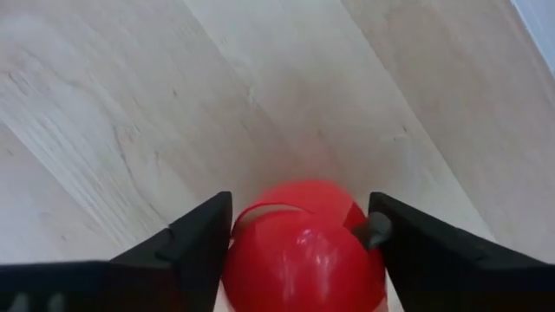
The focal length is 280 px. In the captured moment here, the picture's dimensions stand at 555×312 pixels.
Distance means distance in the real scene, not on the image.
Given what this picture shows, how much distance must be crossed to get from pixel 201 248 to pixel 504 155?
11.4cm

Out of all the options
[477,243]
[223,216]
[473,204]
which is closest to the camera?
[477,243]

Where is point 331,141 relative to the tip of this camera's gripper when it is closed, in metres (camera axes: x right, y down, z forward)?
(0.010, -0.026, 0.001)

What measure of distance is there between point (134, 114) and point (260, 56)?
0.184ft

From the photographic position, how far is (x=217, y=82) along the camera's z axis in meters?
0.11

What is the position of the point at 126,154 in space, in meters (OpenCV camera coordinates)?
(-0.065, -0.002, 0.117)

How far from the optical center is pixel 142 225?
0.409ft

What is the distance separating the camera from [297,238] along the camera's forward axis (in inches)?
2.90

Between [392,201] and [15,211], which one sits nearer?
[392,201]

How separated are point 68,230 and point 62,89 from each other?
0.06 metres

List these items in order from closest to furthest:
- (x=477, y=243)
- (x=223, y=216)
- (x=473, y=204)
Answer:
(x=477, y=243), (x=223, y=216), (x=473, y=204)

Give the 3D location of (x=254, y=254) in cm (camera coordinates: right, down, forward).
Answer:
(-0.7, 2.6, 7.7)

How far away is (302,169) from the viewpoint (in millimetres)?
114

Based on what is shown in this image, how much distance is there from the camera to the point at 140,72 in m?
0.11

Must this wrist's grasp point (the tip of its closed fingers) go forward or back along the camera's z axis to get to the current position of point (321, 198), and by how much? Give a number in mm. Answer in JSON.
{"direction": "back", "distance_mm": 22}

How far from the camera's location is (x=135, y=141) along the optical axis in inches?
4.56

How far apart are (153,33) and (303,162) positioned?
0.08m

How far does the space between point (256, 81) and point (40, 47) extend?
0.283 ft

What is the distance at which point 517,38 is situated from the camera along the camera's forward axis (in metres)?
0.10

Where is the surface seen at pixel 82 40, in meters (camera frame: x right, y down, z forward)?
(-0.076, -0.046, 0.107)

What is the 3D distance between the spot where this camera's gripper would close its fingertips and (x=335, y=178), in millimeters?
17

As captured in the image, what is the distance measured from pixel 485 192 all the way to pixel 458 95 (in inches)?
1.60

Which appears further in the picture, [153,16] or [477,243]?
[153,16]

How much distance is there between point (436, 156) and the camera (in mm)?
109

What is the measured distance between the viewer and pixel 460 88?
0.337 ft

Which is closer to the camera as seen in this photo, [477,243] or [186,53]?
[477,243]

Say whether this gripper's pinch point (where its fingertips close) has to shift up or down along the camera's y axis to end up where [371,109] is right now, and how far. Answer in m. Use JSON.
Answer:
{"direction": "up", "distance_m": 0.038}
